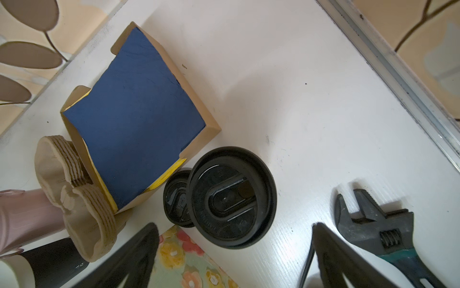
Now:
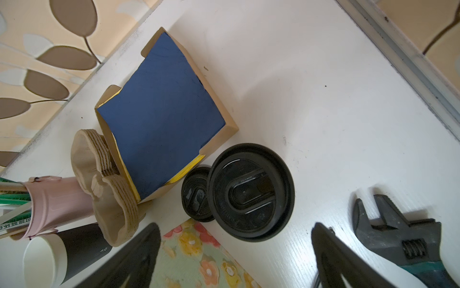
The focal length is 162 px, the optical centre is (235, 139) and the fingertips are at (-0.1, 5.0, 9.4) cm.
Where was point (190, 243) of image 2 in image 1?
[171, 254]
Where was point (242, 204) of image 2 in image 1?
[223, 211]
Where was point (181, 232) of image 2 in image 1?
[162, 243]
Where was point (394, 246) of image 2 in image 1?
[373, 237]
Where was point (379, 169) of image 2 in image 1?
[357, 164]
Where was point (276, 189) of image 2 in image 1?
[257, 195]
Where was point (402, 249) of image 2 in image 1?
[380, 239]
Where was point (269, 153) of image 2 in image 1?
[250, 157]
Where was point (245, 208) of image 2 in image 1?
[226, 216]
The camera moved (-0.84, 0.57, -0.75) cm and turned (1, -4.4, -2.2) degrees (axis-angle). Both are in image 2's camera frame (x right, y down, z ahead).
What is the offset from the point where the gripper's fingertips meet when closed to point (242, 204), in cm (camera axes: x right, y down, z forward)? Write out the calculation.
Same point in image 1: (223, 211)
Lens distortion: small
With the camera's turn undone = (223, 211) rotated by (-1, 4.4, 2.2) degrees = (233, 214)
Disparity in y = 214 - 204 = 10 px
Pixels from centre = 214 - 139 = 75 px
Depth = (focal length * move down - pixels from centre * move ahead) / disparity = (162 * 0.57 - 75 * (-0.75)) / 10 = (92.34 - (-56.25)) / 10 = 148.59 / 10 = 14.9 cm
Right of the camera ~ 0.6 cm
Down from the camera ~ 5.5 cm
From the fingertips = (right, down, depth) - fingertips = (0.6, 5.5, 14.9) - (-0.1, 5.0, 9.4) = (0.7, 0.5, 5.5) cm
Would the fingertips close on that exact spot? no
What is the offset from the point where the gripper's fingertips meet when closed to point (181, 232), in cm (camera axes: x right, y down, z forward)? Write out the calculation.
Same point in image 1: (162, 243)
Lens distortion: small
With the camera's turn undone = (162, 243) rotated by (-1, 4.4, 2.2) degrees = (172, 241)
Disparity in x = 172 - 181 = -9 px, too small to triangulate
Estimated depth ~ 25.7 cm
Right of the camera ~ -8.6 cm
Down from the camera ~ 13.8 cm
From the fingertips = (right, down, depth) - fingertips = (-8.6, 13.8, 25.7) - (-0.1, 5.0, 9.4) = (-8.5, 8.8, 16.3) cm
Would the fingertips close on that exact spot? no
